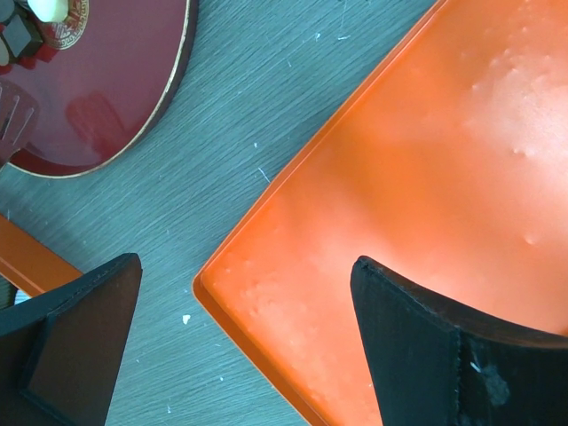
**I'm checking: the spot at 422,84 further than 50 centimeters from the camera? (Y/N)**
N

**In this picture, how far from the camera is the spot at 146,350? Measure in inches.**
Estimated at 14 inches.

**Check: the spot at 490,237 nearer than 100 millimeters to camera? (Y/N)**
N

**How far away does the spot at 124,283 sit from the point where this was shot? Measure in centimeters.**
13 centimeters, roughly.

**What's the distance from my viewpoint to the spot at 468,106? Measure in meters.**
It's 0.25 meters away.

